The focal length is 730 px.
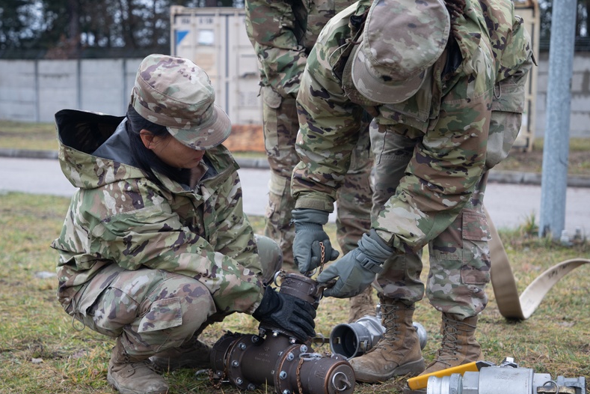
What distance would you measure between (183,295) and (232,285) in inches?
7.6

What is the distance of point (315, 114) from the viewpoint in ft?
9.35

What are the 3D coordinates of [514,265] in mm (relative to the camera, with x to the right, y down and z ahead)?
(1533, 478, 5097)

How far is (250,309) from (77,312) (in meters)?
0.70

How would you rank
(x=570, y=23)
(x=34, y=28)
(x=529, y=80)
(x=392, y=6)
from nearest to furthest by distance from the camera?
(x=392, y=6) < (x=570, y=23) < (x=529, y=80) < (x=34, y=28)

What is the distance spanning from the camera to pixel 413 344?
3.13m

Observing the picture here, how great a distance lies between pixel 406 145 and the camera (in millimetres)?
2990

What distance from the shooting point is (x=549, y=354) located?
3.29m

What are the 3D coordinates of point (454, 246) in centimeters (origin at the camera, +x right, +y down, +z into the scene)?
(62, 19, 286)

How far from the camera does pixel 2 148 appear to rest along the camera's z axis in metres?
14.2

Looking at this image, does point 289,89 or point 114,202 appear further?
point 289,89

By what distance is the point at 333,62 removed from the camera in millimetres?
2615

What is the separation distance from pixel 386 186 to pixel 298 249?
466 millimetres

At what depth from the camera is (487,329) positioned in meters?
3.74

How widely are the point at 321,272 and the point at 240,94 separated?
11.9m

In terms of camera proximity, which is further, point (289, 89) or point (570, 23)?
point (570, 23)

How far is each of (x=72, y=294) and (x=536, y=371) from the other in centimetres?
196

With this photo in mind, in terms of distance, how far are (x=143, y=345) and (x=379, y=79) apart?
1340 millimetres

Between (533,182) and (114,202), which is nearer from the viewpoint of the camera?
(114,202)

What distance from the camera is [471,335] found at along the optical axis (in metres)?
2.96

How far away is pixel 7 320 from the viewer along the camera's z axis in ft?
12.4

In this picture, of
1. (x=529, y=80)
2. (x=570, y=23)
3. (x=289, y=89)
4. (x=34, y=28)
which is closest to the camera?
(x=289, y=89)

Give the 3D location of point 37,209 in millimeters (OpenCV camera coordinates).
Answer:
(-2703, 129, 7557)
